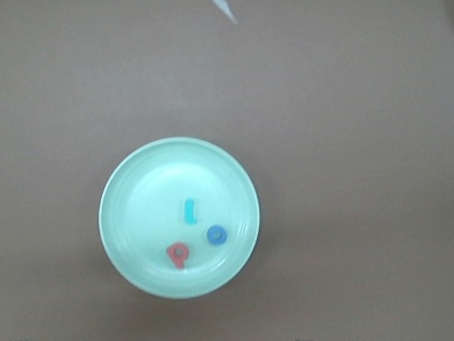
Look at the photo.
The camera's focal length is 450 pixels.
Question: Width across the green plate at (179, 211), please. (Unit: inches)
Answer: 7.7

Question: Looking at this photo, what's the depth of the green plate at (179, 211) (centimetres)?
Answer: 56.9

